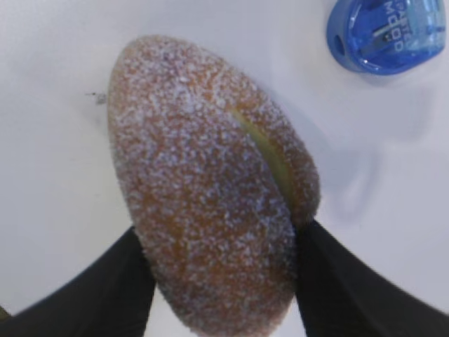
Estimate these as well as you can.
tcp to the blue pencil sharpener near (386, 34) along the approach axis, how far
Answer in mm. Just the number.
34
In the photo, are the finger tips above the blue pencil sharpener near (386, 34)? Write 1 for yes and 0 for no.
0
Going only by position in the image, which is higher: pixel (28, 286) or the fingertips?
the fingertips
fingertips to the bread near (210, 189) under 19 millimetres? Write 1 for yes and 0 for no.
0
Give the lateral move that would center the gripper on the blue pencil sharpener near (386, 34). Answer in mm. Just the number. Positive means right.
+62
